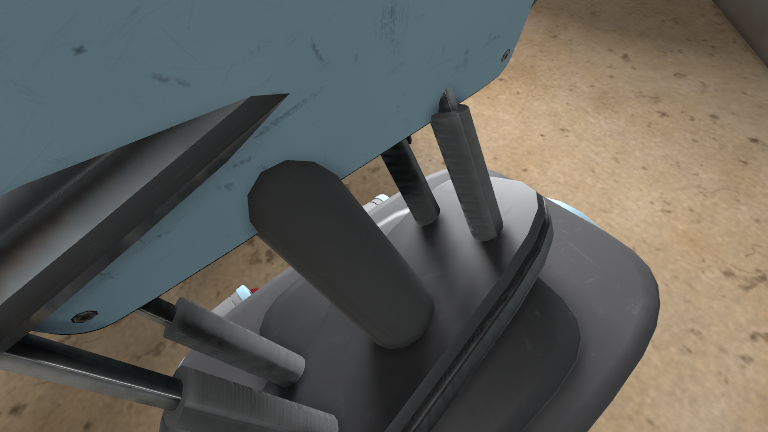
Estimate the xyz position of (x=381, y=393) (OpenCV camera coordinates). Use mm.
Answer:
(-1, 95, 192)

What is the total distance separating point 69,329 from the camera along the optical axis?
0.128 metres

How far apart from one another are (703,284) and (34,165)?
156.4 centimetres

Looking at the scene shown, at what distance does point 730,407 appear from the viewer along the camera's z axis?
3.179 ft

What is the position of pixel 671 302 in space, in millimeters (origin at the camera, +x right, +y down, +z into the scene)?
(905, 272, 1135)

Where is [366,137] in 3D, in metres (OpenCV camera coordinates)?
(-0.008, -0.035, 0.162)

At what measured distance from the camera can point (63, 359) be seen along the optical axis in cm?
11.5

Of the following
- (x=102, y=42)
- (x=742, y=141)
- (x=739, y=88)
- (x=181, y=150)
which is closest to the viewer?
(x=102, y=42)

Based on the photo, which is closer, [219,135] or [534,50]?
[219,135]

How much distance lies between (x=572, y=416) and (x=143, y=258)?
0.750 feet

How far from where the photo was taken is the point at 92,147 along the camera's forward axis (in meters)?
0.091

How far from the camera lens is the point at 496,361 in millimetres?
221

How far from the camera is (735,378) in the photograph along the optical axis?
1007 millimetres

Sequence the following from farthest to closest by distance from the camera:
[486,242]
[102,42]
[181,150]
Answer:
[486,242] → [181,150] → [102,42]

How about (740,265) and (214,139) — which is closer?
(214,139)

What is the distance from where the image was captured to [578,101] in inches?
66.24

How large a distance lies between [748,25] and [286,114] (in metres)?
2.727

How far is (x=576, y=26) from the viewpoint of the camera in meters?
2.030

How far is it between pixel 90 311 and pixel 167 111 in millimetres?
82

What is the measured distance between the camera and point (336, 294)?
177 mm

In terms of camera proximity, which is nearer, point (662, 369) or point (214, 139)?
point (214, 139)

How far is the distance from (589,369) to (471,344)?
79mm

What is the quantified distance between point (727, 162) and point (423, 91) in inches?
72.77
